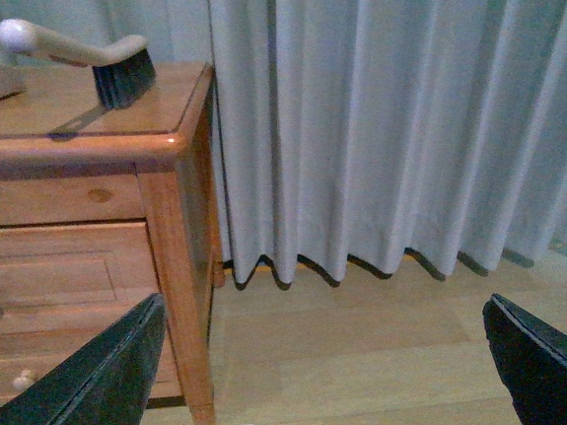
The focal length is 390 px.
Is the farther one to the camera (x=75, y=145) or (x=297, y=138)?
(x=297, y=138)

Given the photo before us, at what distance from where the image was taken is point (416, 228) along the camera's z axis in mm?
977

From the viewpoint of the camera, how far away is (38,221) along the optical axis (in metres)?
0.423

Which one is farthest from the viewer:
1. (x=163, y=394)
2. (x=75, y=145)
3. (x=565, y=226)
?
(x=565, y=226)

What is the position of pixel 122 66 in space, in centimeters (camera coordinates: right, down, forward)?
(-19.3, -17.5, 47.5)

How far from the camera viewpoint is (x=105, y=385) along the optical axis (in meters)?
0.074

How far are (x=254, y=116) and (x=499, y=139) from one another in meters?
0.517

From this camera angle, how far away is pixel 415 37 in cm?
69.9

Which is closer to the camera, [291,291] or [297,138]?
[297,138]

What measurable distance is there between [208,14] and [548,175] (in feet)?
2.639

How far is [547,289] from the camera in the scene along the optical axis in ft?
3.384

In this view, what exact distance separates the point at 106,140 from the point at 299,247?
659mm

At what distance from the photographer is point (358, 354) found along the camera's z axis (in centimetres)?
85.7

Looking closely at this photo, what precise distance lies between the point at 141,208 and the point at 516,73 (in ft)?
2.374

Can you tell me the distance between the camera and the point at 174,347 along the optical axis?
529 mm

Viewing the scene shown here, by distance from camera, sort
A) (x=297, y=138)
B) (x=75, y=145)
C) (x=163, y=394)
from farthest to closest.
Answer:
(x=297, y=138) → (x=163, y=394) → (x=75, y=145)

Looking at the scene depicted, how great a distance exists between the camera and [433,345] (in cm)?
88.2

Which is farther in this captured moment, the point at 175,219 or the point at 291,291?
the point at 291,291

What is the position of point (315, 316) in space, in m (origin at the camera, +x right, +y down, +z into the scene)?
(0.077, 0.253, 0.952)

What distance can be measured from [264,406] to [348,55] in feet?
2.226

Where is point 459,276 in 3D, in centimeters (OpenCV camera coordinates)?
(48.3, 17.7, 106.5)

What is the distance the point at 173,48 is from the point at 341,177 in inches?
15.83

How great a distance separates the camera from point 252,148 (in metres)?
0.835
